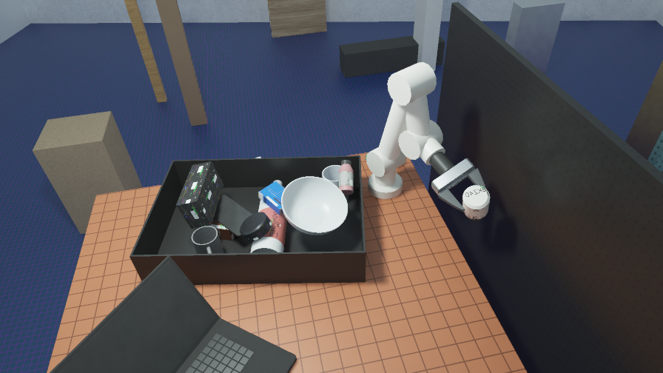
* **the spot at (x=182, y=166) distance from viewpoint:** 1.48 m
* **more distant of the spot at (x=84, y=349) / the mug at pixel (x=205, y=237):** the mug at pixel (x=205, y=237)
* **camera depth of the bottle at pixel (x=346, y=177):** 1.35 m
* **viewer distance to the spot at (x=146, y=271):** 1.21 m
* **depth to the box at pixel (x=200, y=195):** 1.26 m
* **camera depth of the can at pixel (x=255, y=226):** 1.22 m
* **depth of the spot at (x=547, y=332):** 1.15 m
